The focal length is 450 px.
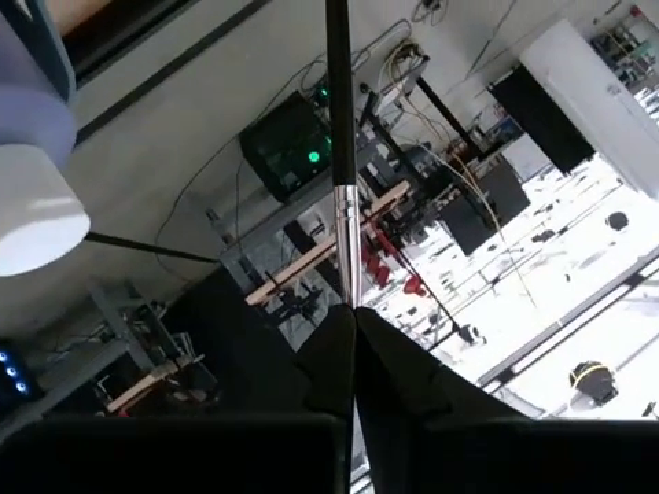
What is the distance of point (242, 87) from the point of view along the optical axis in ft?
7.593

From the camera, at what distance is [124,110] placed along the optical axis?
6.147ft

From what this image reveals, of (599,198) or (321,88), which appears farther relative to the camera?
(599,198)

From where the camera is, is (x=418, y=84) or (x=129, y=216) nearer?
(x=129, y=216)

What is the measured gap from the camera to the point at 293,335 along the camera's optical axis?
3.410 metres

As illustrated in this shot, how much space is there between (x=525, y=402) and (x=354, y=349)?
385.0cm

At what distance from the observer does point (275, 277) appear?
2660 millimetres

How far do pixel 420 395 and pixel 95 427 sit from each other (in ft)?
0.145

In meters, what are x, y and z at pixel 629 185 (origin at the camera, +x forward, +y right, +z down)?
(3.899, 2.567, -0.523)

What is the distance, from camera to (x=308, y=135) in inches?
107.81

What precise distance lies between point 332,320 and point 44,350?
12.668ft

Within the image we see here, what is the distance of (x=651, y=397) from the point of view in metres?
3.158

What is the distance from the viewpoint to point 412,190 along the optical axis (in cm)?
289.8

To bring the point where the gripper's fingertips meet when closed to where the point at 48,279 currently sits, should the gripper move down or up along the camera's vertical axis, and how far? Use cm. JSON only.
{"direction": "down", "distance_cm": 18.1}

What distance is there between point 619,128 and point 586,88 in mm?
429

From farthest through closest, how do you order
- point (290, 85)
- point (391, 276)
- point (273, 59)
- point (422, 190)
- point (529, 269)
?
point (529, 269)
point (391, 276)
point (422, 190)
point (290, 85)
point (273, 59)

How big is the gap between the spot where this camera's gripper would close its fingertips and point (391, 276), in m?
3.207

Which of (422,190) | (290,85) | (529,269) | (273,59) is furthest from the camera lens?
(529,269)

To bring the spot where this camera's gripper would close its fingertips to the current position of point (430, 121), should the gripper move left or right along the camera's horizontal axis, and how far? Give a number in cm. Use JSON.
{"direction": "right", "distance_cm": 76.8}

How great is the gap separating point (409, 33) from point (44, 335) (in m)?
3.448

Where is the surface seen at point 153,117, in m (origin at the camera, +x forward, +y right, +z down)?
(2.032, -0.817, -0.601)

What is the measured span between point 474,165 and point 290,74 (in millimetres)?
1349

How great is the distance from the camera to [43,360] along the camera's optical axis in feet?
10.479

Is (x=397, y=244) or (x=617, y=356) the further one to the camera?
(x=617, y=356)

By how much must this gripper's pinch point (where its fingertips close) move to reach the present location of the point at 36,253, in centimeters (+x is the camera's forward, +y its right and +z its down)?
(0.3, -8.2, -1.8)

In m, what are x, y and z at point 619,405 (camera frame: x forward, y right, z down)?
(3.214, 2.058, 1.125)

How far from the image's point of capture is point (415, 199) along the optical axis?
9.462ft
